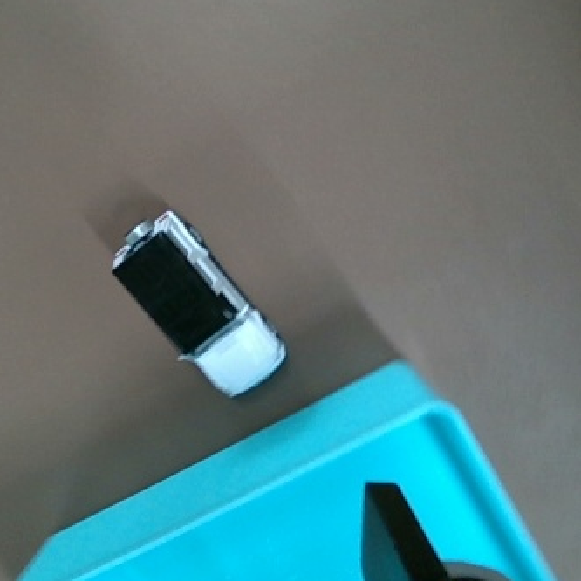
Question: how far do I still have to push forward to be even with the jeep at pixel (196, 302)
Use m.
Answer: 0.207m in the pointing direction.

